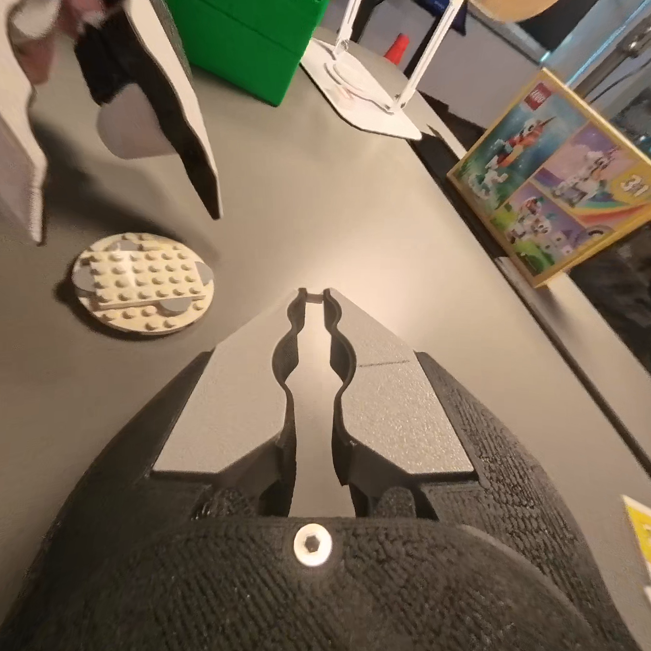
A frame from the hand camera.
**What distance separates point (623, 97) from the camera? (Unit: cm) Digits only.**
377.3

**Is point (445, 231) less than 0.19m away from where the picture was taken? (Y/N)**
N

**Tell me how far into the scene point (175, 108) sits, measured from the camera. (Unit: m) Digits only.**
0.158

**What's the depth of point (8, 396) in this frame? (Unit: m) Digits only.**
0.118

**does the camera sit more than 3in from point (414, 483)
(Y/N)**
N

